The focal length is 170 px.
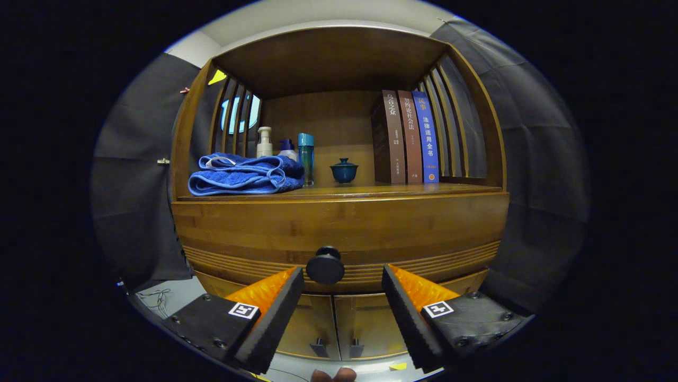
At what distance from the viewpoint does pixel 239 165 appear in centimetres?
23.3

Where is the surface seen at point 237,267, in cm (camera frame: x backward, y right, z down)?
(-19.3, -15.1, 11.2)

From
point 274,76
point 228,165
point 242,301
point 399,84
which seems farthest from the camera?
point 399,84

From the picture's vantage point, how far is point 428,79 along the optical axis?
12.88 inches

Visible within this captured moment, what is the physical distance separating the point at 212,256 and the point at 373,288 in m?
0.239

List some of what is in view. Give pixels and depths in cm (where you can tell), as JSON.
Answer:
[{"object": "white pump bottle", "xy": [264, 142], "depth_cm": 39.8}, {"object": "counter", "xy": [424, 190], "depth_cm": 20.0}, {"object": "folded blue towel", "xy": [243, 174], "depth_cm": 21.6}, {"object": "bamboo cabinet", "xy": [183, 127]}, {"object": "teal bottle", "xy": [306, 156], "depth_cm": 39.0}, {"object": "round black knob", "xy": [325, 266], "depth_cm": 14.7}]

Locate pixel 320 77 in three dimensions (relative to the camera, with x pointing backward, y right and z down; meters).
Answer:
(-0.389, -0.070, -0.410)

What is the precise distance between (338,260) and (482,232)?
0.199m

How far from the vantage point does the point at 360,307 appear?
19.3cm

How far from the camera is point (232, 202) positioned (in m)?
0.185

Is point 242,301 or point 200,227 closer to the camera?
point 242,301

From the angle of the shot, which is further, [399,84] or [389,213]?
[399,84]

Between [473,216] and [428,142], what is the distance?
23.9 centimetres

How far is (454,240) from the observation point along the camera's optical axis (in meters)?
0.181

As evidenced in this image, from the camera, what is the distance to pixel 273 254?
0.622 ft

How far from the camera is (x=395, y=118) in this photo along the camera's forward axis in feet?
1.133

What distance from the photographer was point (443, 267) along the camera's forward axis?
18.3 centimetres

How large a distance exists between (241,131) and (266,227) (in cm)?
39.9
